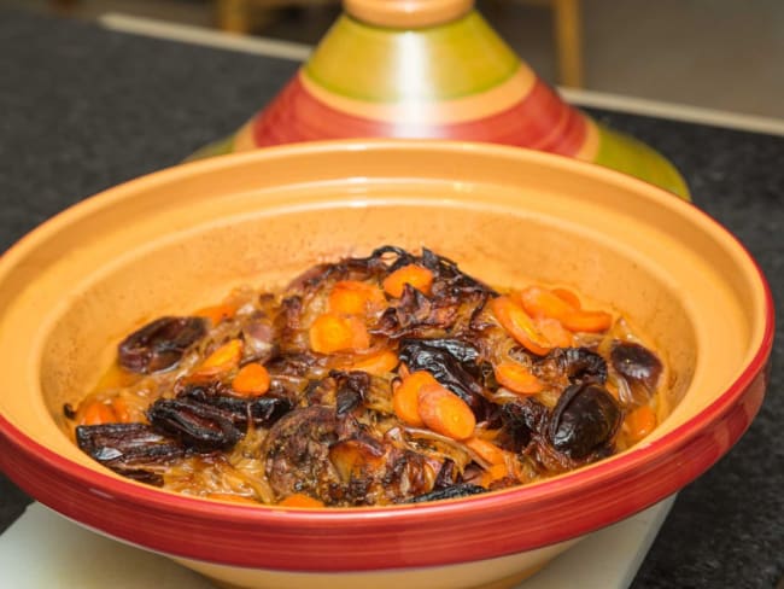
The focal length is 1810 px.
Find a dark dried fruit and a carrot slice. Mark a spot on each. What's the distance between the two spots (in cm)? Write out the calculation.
Dark dried fruit: pixel (240, 406), depth ≈ 68.8 cm
Carrot slice: pixel (519, 325), depth ≈ 72.0 cm
Gap across the image ≈ 11.2 cm
Depth gap = 72.0 − 68.8 = 3.2 cm
Total distance = √(gap across the image² + depth gap²) = √(11.2² + 3.2²) = 11.6 cm
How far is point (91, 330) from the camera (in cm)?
75.0
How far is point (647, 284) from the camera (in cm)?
74.0
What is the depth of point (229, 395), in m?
0.70
